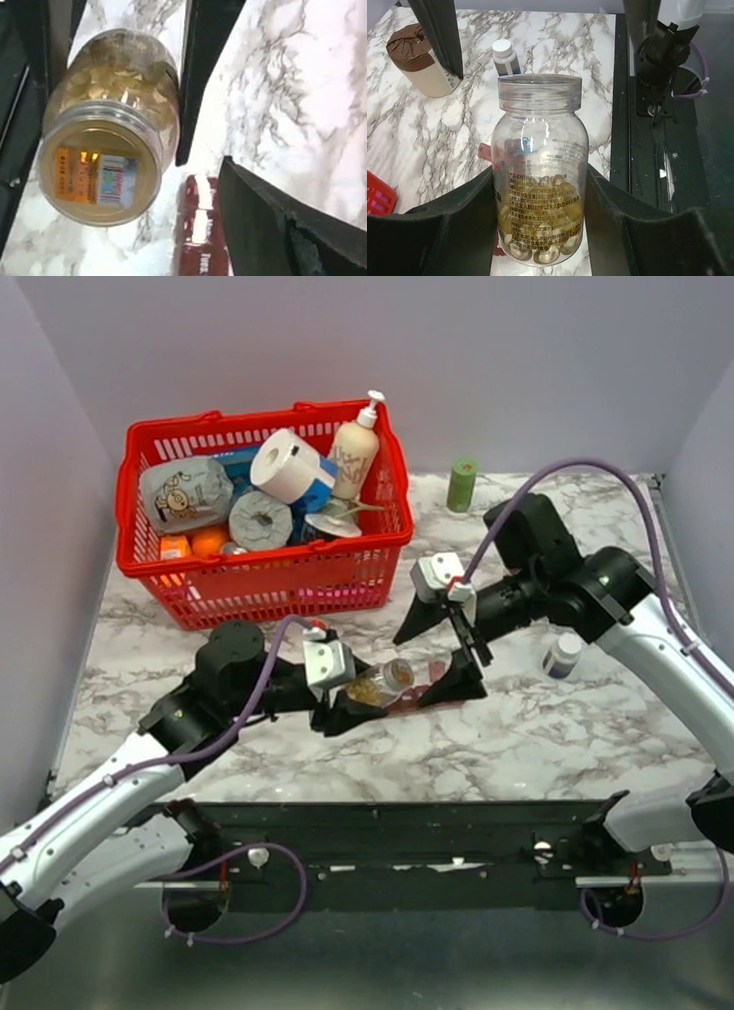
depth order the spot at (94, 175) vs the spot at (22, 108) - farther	the spot at (22, 108)
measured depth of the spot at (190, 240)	44 centimetres
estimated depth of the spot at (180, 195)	46 centimetres
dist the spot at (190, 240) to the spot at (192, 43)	28 centimetres
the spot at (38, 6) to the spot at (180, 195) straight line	31 centimetres
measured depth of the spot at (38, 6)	18 centimetres
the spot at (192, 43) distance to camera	19 centimetres
